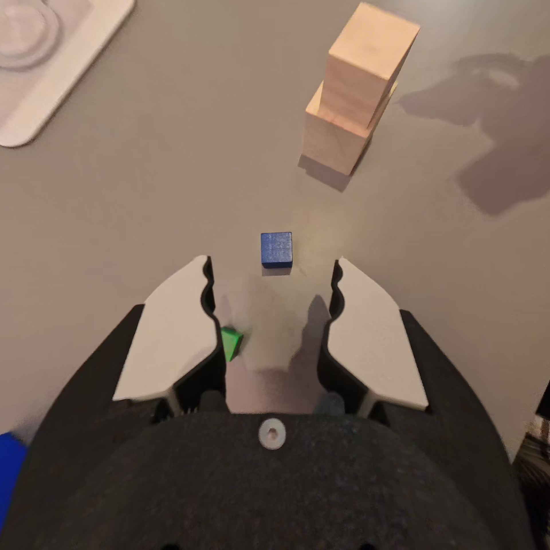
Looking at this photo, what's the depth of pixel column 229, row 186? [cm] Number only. 22.0
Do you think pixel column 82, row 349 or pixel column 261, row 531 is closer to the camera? pixel column 261, row 531
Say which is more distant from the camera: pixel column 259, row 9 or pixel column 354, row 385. pixel column 259, row 9
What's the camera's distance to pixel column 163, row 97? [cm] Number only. 23.8
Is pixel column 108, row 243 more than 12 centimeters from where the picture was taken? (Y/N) Y
